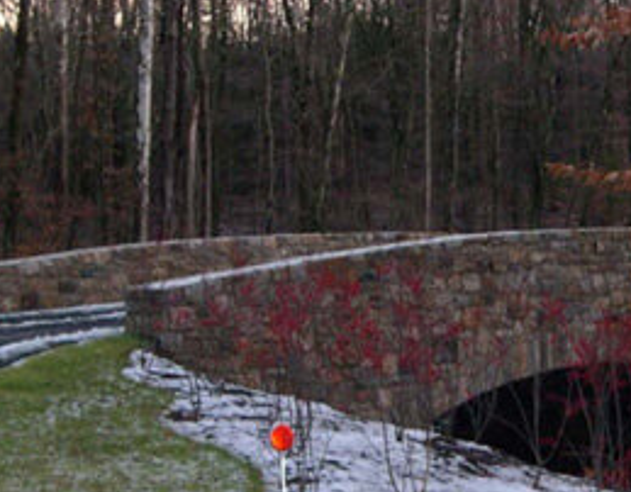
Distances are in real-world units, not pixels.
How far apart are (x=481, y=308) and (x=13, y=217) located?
1319 cm

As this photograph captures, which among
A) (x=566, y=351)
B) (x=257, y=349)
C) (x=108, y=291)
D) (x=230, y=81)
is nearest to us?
(x=257, y=349)

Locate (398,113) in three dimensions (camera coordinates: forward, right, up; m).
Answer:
(29.73, 2.24, 3.53)

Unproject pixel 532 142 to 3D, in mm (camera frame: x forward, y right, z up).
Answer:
(26260, 5191, 2468)

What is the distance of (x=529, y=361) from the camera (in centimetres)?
1279

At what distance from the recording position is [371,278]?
11318mm

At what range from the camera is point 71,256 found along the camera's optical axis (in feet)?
51.9

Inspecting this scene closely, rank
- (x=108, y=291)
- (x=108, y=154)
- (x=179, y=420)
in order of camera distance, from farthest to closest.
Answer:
(x=108, y=154) > (x=108, y=291) > (x=179, y=420)

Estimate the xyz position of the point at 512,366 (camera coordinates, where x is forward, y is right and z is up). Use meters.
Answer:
(12.68, 2.31, -1.41)

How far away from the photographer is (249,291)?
10.4 metres

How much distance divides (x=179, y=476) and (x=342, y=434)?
197cm

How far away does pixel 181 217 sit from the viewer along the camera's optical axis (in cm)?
3035

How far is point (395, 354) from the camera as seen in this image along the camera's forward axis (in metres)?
11.6

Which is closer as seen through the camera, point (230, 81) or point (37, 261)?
point (37, 261)

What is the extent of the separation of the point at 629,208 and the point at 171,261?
55.3ft

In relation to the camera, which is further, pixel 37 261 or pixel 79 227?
pixel 79 227

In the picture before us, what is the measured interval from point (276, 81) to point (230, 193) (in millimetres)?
4717

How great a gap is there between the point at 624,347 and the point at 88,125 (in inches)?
835

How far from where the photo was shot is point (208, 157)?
28039 millimetres

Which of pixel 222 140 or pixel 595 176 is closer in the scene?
pixel 595 176

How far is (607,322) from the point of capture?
10.3 meters

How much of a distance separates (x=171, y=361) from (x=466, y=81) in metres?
22.2

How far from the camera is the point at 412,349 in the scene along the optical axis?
11111mm
